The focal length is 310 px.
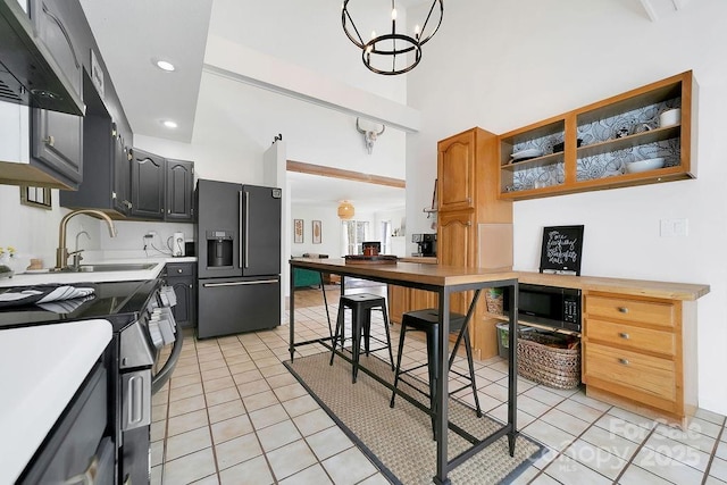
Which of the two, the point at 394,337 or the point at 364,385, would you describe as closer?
the point at 364,385

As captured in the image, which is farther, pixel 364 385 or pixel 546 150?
pixel 546 150

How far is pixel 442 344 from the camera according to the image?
138 cm

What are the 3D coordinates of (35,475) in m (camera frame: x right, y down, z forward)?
(-0.45, 0.32, 0.42)

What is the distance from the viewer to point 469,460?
5.32ft

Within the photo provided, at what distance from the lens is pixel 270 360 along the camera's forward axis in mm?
2961

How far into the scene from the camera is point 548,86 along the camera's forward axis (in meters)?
2.90

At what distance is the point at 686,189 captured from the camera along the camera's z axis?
2.15 m

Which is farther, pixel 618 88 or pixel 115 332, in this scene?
pixel 618 88

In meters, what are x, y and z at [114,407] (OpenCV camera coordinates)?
(-0.72, 0.47, 0.88)

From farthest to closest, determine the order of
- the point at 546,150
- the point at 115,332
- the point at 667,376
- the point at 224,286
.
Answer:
1. the point at 224,286
2. the point at 546,150
3. the point at 667,376
4. the point at 115,332

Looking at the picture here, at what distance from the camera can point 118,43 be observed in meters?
2.09

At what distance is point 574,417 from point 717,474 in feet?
2.02

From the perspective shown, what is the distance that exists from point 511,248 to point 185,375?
10.7 feet

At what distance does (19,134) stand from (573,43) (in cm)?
378

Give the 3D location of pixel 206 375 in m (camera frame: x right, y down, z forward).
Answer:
(-1.34, 1.14, 2.63)

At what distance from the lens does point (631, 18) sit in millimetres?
2408

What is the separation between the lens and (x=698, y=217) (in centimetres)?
211

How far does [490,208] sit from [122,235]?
13.8 feet

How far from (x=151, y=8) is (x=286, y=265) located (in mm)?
3164

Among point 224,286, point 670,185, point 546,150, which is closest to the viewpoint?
point 670,185

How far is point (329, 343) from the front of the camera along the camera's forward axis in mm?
3492

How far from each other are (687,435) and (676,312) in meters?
0.71
